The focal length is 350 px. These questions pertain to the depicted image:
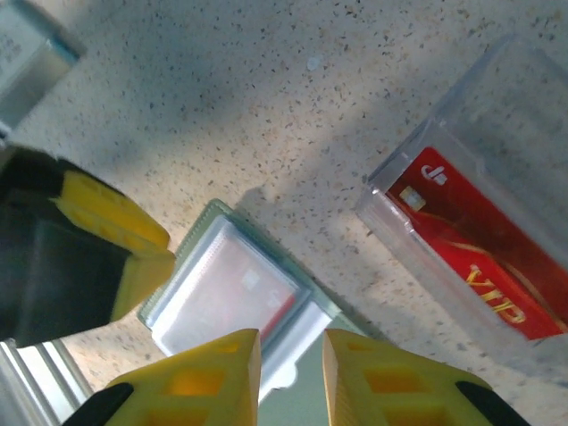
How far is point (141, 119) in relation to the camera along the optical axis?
24.5 cm

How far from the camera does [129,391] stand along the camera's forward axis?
61mm

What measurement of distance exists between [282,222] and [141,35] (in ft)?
0.553

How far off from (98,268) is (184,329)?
0.301ft

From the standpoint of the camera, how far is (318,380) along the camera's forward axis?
7.55 inches

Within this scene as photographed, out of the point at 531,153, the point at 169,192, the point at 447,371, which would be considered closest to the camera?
the point at 447,371

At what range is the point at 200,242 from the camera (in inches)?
8.49

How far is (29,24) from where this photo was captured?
114mm

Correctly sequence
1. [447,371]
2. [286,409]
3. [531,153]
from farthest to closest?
[286,409] → [531,153] → [447,371]

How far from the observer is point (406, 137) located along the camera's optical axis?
17.8 centimetres

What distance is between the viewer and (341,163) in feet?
0.633

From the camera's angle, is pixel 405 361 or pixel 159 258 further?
pixel 159 258

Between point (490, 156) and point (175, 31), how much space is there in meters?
0.207

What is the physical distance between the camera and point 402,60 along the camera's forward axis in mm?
181

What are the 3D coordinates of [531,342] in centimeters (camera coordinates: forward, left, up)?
(16.0, -11.6, -6.0)

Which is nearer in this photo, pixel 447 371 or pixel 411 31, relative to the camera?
pixel 447 371

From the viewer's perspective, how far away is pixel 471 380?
0.205 ft

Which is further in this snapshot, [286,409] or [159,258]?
[286,409]

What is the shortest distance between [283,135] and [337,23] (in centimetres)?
6.8

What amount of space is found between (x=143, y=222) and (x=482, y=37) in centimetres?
19.6

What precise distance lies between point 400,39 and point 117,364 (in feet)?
0.927

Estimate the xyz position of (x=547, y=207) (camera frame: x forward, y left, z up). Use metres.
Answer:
(0.157, -0.120, 0.002)

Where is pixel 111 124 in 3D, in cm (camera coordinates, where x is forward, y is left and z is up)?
(25.6, 12.7, 6.5)
